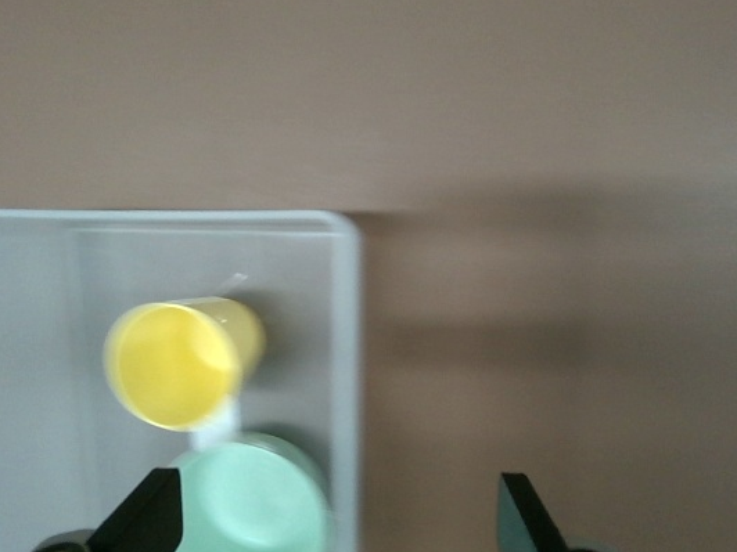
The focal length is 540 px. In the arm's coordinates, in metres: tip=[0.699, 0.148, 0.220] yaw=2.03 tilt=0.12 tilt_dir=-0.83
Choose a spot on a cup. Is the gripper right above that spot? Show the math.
Cup: at (178, 363)
Going straight down, the gripper lands at: (395, 349)
Gap right in the picture ≈ -0.137 m
Gap up in the picture ≈ 0.002 m
Picture right, in the arm's axes = (cos(yaw), sin(yaw)) = (cos(2.03), sin(2.03)) = (-0.443, 0.896)
Picture up, in the arm's axes = (-sin(yaw), cos(yaw)) = (-0.896, -0.443)
Move = gap right × picture right + gap up × picture up = -0.137 × (-0.443, 0.896) + 0.002 × (-0.896, -0.443) = (0.059, -0.124) m
Goal = tip + move = (0.699, 0.148) + (0.059, -0.124) = (0.758, 0.024) m
Distance to move = √(0.059² + (-0.124)²) = 0.137 m
Lined up (within 0.02 m)? 0.137 ≥ 0.02, so no
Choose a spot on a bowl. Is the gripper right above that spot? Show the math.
Bowl: at (254, 515)
Going straight down, the gripper lands at: (395, 349)
Gap right in the picture ≈ -0.110 m
Gap up in the picture ≈ -0.128 m
Picture right, in the arm's axes = (cos(yaw), sin(yaw)) = (cos(2.03), sin(2.03)) = (-0.443, 0.896)
Picture up, in the arm's axes = (-sin(yaw), cos(yaw)) = (-0.896, -0.443)
Move = gap right × picture right + gap up × picture up = -0.110 × (-0.443, 0.896) + (-0.128) × (-0.896, -0.443) = (0.163, -0.042) m
Goal = tip + move = (0.699, 0.148) + (0.163, -0.042) = (0.862, 0.106) m
Distance to move = √(0.163² + (-0.042)²) = 0.168 m
Lined up (within 0.02 m)? 0.168 ≥ 0.02, so no
